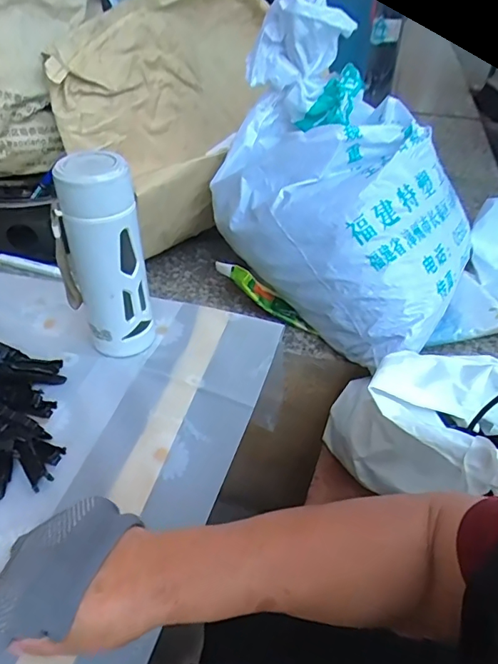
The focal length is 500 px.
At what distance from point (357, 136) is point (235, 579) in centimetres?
54.6

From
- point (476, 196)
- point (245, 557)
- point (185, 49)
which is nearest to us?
point (245, 557)

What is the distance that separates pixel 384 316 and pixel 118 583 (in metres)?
0.450

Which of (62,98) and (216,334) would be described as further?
(62,98)

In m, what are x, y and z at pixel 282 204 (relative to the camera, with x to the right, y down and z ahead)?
(0.045, -0.170, 0.671)

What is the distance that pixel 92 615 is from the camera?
0.310 meters

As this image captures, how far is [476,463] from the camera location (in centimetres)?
43.0

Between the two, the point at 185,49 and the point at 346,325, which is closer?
the point at 346,325

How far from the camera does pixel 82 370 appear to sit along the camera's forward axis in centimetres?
54.7

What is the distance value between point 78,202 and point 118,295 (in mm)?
102

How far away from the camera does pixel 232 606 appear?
32.0 centimetres

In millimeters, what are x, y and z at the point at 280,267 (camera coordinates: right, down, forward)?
(44, -90, 702)

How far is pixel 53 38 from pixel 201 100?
10.45 inches

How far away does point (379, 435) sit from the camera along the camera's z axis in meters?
0.579

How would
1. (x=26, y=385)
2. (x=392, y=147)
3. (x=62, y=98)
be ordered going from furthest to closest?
(x=62, y=98), (x=392, y=147), (x=26, y=385)

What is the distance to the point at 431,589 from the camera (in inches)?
13.45

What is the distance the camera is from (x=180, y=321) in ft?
2.015

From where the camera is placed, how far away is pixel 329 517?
0.361 meters

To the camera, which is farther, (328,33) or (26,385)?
(328,33)

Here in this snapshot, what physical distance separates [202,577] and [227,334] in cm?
31.8

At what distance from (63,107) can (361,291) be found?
0.502 metres

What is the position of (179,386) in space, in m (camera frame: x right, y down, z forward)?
(-0.074, 0.058, 0.531)

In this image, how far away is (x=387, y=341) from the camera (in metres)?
0.639
